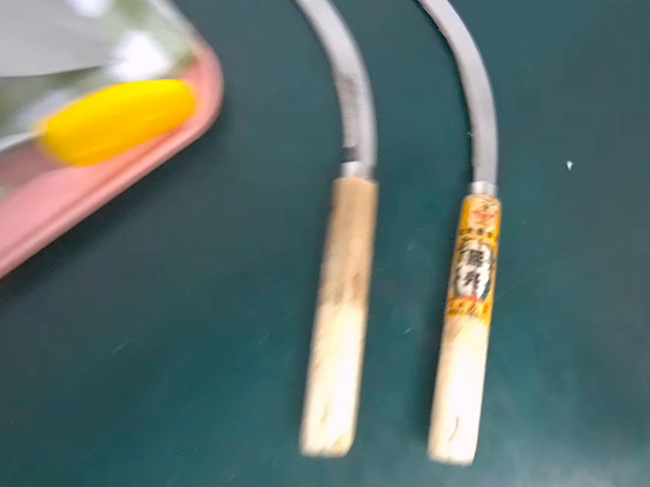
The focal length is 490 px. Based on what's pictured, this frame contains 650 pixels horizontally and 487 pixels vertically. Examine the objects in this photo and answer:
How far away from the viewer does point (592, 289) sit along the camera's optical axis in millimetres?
244

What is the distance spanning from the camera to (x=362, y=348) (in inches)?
9.66

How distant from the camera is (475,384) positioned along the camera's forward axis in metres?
0.22

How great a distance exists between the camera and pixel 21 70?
0.884 feet

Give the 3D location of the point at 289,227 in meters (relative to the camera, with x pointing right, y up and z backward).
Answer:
(-0.015, 0.007, -0.264)

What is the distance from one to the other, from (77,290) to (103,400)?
0.05 metres

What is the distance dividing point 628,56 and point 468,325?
19.5 centimetres

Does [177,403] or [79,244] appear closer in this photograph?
[177,403]

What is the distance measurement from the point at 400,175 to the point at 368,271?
0.06m

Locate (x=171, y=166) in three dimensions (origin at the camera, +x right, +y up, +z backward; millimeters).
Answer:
(-73, 35, -276)

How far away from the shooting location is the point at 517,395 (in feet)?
0.77

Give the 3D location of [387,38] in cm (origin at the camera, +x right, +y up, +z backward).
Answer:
(3.8, 10.9, -28.8)

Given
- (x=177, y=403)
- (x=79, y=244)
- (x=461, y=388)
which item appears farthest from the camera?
(x=79, y=244)

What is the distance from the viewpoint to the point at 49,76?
271 mm

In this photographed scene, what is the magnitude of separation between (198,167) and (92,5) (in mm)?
90

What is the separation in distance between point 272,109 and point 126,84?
0.07 metres

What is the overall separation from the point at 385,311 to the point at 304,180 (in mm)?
77

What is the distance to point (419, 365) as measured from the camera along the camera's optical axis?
24.2cm

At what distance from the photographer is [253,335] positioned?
9.90 inches

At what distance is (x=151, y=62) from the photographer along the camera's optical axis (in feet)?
0.91

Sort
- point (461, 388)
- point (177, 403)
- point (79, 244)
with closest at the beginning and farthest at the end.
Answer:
point (461, 388), point (177, 403), point (79, 244)

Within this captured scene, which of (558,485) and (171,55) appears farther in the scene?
(171,55)

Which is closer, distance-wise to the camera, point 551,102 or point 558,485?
point 558,485
